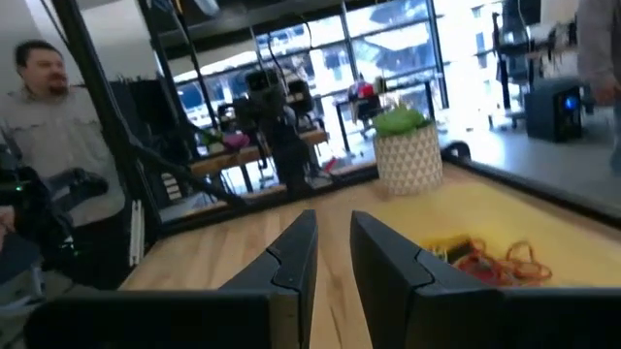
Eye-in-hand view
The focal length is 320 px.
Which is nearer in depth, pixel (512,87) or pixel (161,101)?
pixel (161,101)

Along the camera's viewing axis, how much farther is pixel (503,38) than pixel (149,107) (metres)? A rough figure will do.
1.4 m

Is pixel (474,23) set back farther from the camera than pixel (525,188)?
yep

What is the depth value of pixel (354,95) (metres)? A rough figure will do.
4.0 m

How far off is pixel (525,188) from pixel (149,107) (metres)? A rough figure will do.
2.5 m

